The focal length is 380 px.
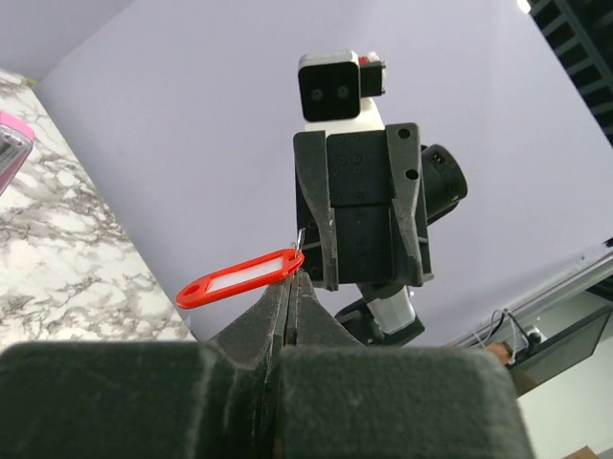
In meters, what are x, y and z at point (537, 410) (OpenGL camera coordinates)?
(1.661, -1.285, -2.692)

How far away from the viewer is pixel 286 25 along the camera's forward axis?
80.5cm

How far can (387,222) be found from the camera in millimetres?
242

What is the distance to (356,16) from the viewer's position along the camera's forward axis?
0.784 m

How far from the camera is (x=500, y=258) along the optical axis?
78.6cm

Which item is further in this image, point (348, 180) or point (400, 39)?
point (400, 39)

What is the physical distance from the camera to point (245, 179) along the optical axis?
843 mm

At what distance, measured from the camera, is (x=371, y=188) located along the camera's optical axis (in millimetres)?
244

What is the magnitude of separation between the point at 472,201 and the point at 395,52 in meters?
0.352

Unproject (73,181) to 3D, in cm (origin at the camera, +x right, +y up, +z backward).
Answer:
(-49.1, 11.0, -77.3)

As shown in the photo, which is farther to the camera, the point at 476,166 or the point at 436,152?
the point at 476,166

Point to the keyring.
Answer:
(239,277)

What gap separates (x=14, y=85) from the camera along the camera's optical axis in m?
0.788

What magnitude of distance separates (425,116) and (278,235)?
406 mm

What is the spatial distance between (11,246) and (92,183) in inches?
13.04

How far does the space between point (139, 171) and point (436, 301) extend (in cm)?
73.3

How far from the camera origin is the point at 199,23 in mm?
826

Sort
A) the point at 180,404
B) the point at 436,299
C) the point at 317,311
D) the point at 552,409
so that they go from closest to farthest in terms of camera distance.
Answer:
the point at 180,404 < the point at 317,311 < the point at 436,299 < the point at 552,409
